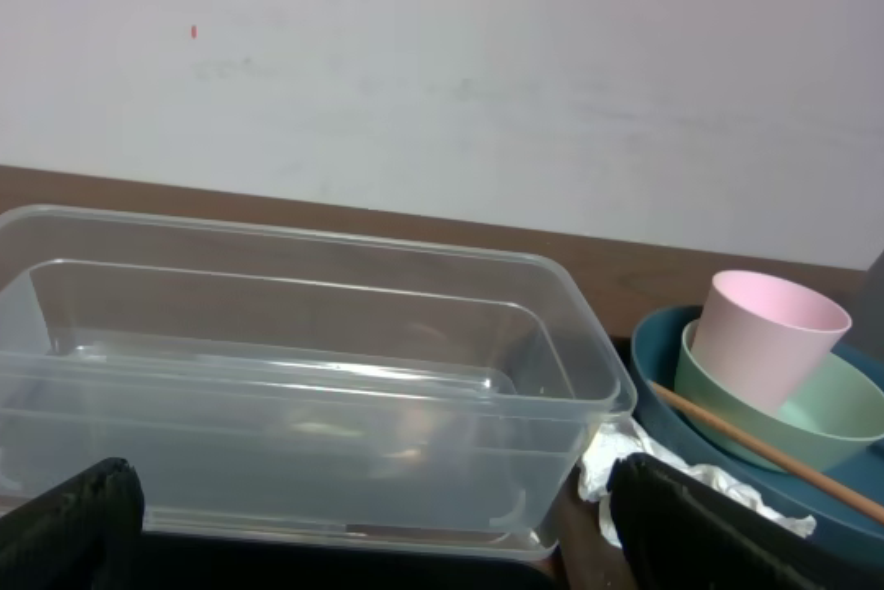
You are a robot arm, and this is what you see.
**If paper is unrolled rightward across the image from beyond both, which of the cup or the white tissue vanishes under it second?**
the cup

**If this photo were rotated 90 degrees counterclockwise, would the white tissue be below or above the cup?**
below

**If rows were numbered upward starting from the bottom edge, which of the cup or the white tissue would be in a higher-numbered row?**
the cup

